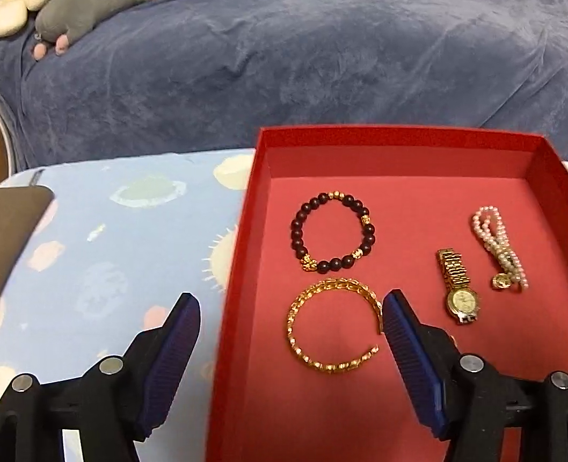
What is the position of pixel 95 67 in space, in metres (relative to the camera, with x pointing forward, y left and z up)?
(0.638, 0.459, 0.387)

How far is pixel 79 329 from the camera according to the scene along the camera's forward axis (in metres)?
0.197

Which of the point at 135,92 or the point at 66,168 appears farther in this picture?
the point at 135,92

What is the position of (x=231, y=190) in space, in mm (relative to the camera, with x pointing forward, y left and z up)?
(268, 43, 33)

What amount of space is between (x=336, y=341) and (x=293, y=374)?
3.1cm

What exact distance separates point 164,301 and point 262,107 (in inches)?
22.10

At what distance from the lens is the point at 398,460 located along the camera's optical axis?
0.134m

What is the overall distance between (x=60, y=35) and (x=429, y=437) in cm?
109.2

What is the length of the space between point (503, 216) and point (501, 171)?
0.155 feet

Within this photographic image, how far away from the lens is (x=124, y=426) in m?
0.060

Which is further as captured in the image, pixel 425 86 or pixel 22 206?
pixel 425 86

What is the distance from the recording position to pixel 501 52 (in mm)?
520

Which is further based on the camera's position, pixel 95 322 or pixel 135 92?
pixel 135 92

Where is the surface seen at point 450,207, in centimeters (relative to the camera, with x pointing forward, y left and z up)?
(23.2, -12.7, 1.7)

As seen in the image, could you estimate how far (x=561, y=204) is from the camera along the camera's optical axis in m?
0.191

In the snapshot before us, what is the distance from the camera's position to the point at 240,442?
14.6cm

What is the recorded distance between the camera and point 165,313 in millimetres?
203

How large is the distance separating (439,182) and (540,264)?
0.350 feet

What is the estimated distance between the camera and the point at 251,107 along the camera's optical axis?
26.71 inches

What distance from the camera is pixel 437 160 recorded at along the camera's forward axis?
0.789 ft

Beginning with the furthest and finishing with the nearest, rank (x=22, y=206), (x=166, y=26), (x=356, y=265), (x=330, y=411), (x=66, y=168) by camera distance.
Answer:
1. (x=166, y=26)
2. (x=66, y=168)
3. (x=22, y=206)
4. (x=356, y=265)
5. (x=330, y=411)

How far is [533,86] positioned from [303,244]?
714 millimetres

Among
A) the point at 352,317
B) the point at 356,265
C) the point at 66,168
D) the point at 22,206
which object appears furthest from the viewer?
the point at 66,168
